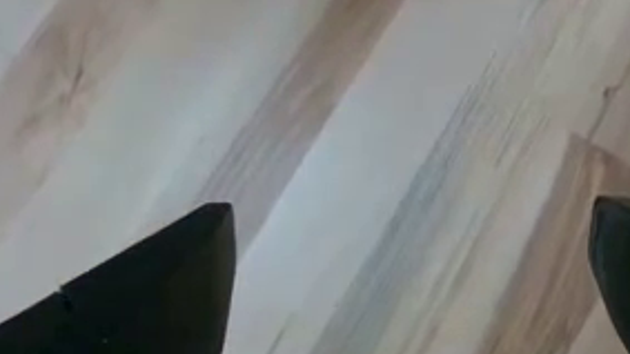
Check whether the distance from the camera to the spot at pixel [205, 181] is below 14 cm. no
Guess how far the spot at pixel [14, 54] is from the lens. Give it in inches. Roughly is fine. 13 in
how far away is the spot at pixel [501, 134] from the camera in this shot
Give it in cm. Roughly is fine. 31 cm
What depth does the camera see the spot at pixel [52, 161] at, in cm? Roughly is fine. 31 cm
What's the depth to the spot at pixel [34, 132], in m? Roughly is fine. 0.31 m
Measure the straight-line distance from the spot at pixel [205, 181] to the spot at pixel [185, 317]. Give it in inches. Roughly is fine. 9 in
